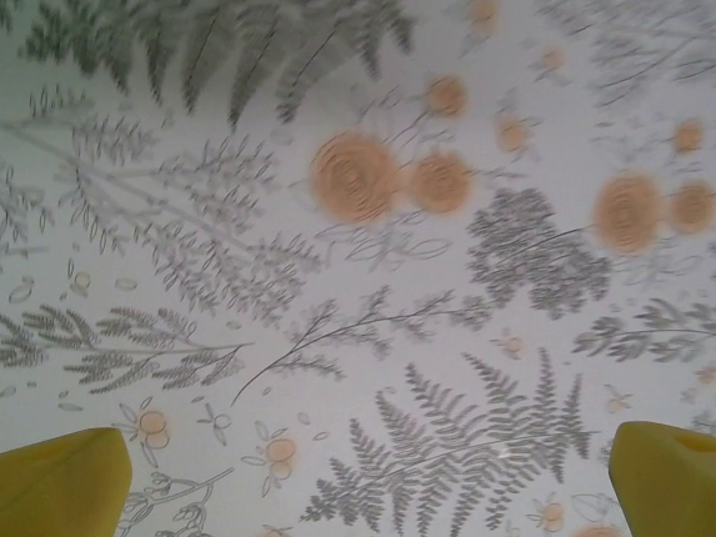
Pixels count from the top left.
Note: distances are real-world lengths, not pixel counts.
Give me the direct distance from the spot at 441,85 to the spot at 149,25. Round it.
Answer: Around 13 centimeters.
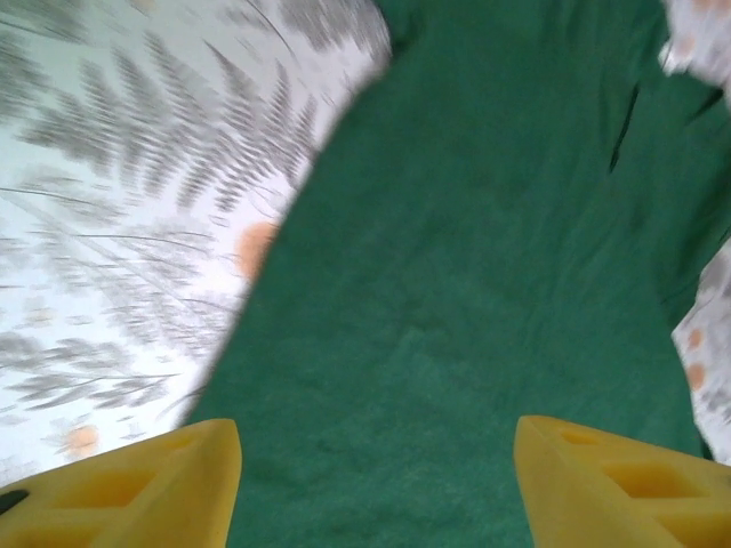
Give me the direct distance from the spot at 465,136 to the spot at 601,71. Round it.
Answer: Around 17 centimeters.
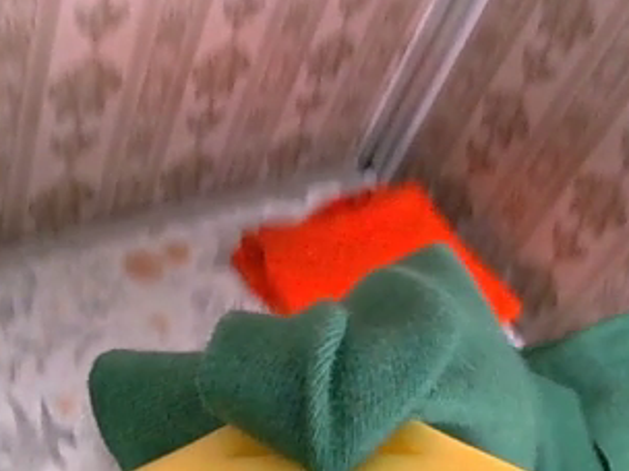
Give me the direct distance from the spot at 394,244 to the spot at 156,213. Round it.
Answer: Around 26 centimeters.
